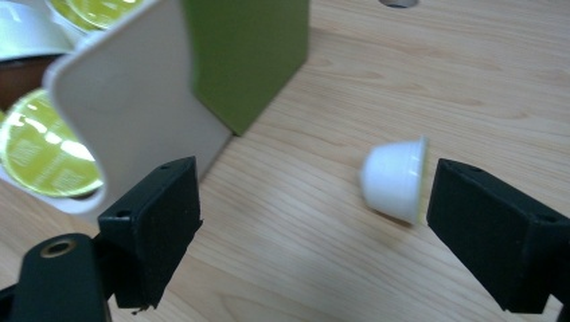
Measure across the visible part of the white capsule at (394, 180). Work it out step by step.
Physical span: about 4.3 cm
Edges: (392, 143), (397, 219)
Span in the image = sqrt((397 - 392)^2 + (219 - 143)^2) = 76 px
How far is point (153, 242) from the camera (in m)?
0.066
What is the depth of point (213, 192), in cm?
19.5
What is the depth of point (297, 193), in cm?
19.3
